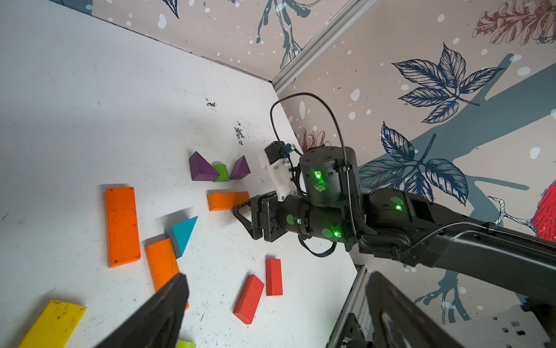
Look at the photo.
### Advance the TCP 20 cm along its approach direction: would it remain short of the red block located at (246,307)? (Y/N)
N

### If I wanted my jaws lined up with the red block located at (246,307), how far would I slide sideways, in cm? Round it. Count right as positive.
-5

### Which way must you shift to be aligned with the teal triangle: left or right?
left

### Would moving the gripper 10 cm in its pointing direction leave it still before the teal triangle? (Y/N)
Y

### Tell me whether the red block located at (246,307) is above or below the gripper axis in the wrist view, and how far. I need it in cm. Round it. Count up as positive.
-23

